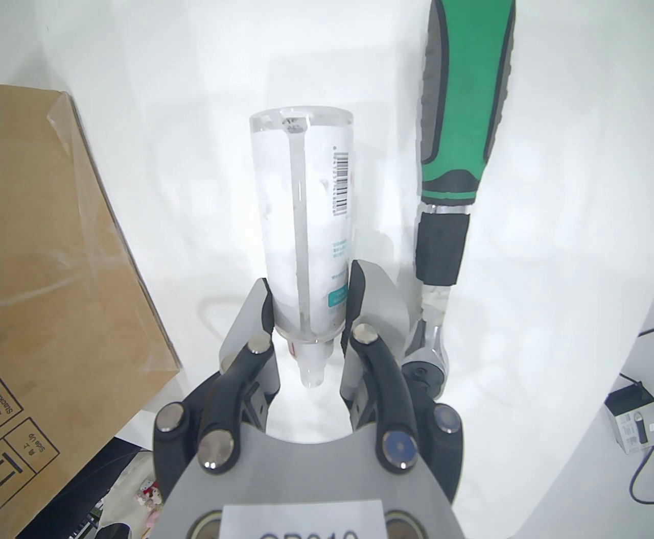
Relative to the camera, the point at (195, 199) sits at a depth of 16 centimetres.
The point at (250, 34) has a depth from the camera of 11 centimetres.
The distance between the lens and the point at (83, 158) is 16 centimetres.
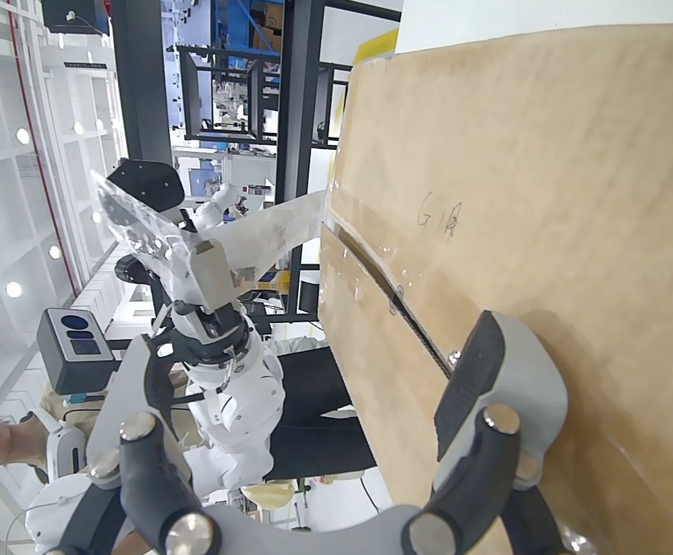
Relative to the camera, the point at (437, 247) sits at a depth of 14 centimetres.
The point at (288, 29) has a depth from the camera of 89 centimetres.
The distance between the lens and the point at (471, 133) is 12 centimetres.
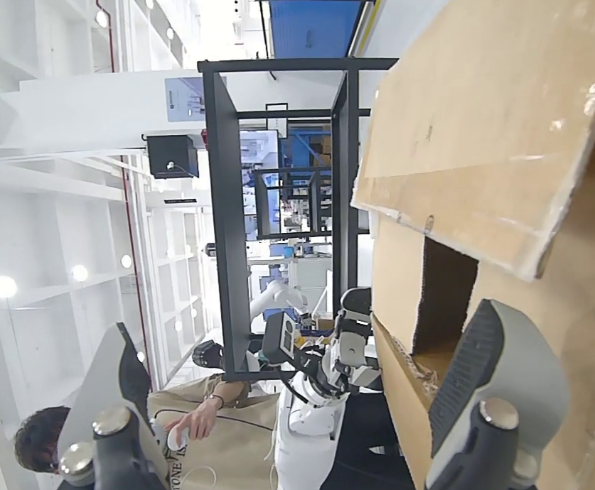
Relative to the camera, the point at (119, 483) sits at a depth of 6 centimetres.
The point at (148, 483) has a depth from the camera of 6 centimetres.
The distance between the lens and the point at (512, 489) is 7 centimetres.
